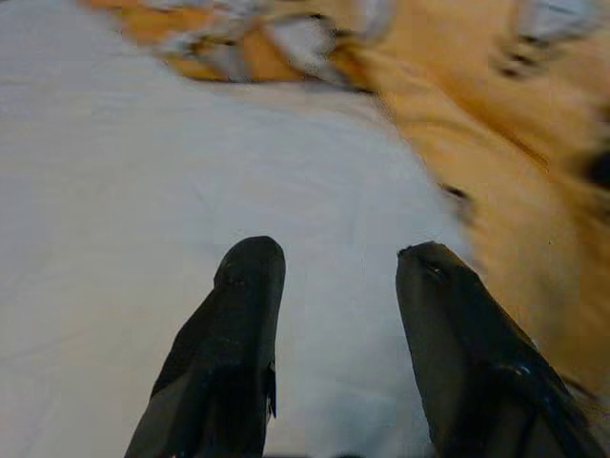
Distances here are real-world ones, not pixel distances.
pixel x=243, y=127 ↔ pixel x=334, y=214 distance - 0.165 m
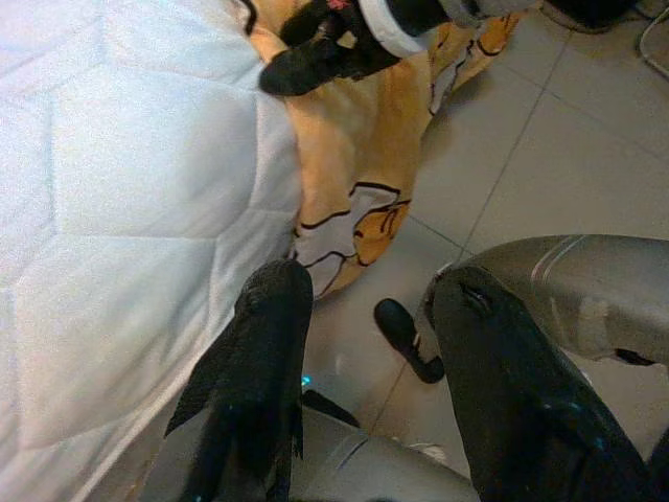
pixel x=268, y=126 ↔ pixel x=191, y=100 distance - 0.047 m
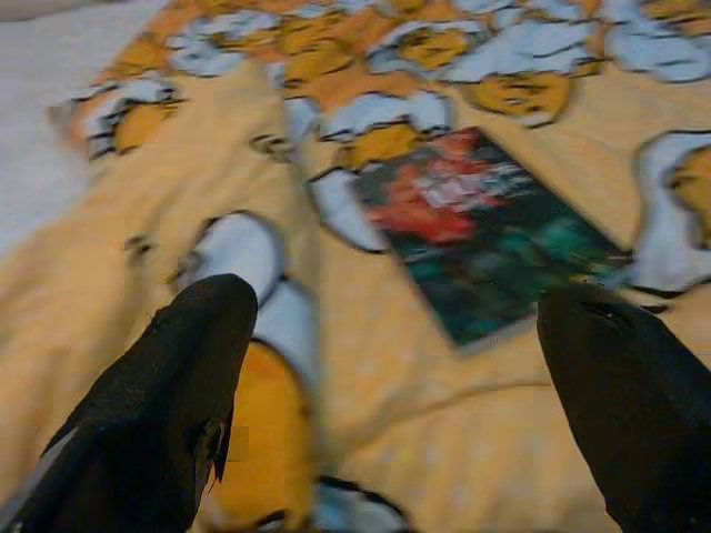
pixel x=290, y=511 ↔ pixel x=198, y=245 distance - 0.187 m
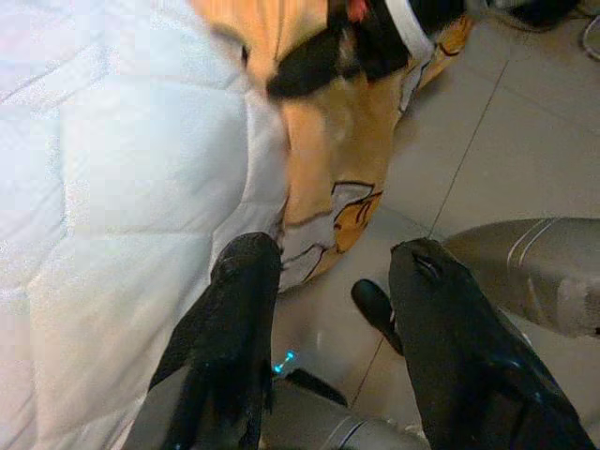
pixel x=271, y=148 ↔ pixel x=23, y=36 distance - 0.167 m
